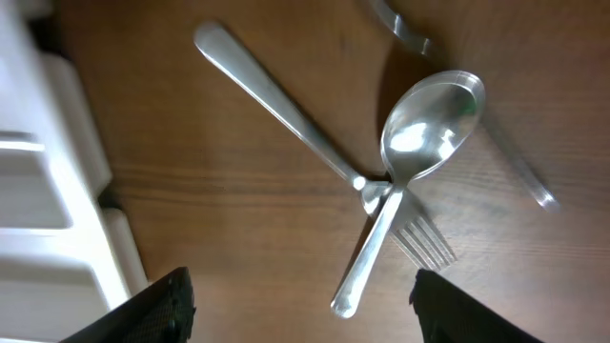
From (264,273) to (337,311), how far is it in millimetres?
63

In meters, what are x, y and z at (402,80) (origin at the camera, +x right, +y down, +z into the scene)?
(0.050, -0.045, 0.154)

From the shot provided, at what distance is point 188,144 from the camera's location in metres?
0.186

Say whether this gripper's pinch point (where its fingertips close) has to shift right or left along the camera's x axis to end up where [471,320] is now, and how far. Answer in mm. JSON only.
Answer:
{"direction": "right", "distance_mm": 36}

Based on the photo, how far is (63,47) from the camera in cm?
16.9

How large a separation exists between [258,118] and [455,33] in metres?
0.105

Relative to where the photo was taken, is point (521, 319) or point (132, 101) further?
point (521, 319)

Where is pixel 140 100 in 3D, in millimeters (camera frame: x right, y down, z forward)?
(-93, -40, 177)

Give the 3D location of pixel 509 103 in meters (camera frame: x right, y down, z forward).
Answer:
(0.103, -0.033, 0.152)

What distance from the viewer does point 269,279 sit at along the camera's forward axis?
227 mm

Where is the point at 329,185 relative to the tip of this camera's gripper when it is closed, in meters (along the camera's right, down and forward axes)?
(0.016, -0.026, 0.091)

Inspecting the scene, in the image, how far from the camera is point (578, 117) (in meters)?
0.151

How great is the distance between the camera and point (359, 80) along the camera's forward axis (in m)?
0.157

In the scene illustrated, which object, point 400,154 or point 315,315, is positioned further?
point 315,315

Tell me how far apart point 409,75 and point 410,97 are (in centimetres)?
1.1

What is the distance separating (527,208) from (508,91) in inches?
2.80

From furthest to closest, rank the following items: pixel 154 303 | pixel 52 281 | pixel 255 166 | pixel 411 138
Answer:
pixel 52 281 → pixel 255 166 → pixel 411 138 → pixel 154 303

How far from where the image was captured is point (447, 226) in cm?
18.7

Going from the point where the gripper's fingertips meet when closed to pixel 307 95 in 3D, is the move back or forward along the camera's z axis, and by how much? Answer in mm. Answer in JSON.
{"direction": "forward", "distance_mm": 69}

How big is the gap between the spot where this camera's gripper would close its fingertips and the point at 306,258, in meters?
0.121

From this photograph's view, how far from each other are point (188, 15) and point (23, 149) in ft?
0.494

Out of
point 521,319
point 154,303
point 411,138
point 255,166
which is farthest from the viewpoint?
point 521,319

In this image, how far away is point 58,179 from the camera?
0.152 metres

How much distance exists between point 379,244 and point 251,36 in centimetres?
14.5

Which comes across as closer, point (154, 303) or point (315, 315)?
point (154, 303)

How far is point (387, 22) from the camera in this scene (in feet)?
0.470

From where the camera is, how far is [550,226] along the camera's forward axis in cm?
17.9
